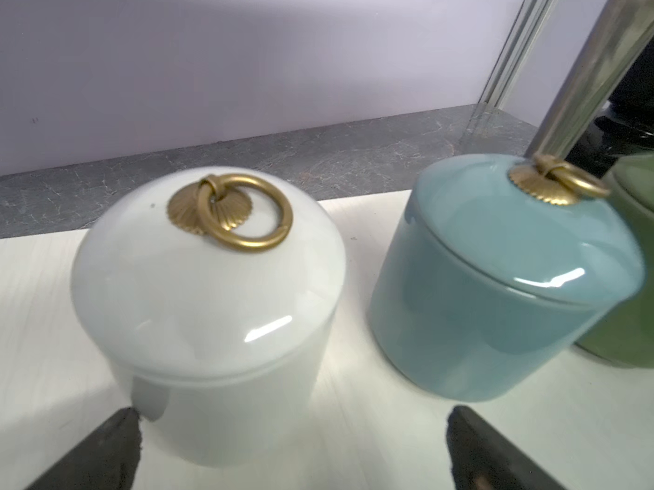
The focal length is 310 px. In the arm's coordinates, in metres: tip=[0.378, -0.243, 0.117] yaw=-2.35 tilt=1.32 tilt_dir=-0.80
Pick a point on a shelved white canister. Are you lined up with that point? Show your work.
Shelved white canister: pixel (209, 311)
Spot straight below the gripper: (287, 424)
Error right in the picture ~ -0.020 m
Error up in the picture ~ 0.004 m
Picture right, in the arm's axes = (cos(yaw), sin(yaw)) = (cos(-2.35), sin(-2.35)) = (-0.703, -0.711)
Picture up, in the arm's axes = (-sin(yaw), cos(yaw)) = (0.711, -0.703)
Move = error right * picture right + error up * picture up = -0.020 * (-0.703, -0.711) + 0.004 * (0.711, -0.703) = (0.017, 0.011) m
New position = tip + move = (0.378, -0.243) + (0.017, 0.011) = (0.395, -0.232) m
Length of the move = sqrt(0.017**2 + 0.011**2) = 0.02025 m
Lined up (within 0.02 m)? 0.02025 >= 0.02, so no
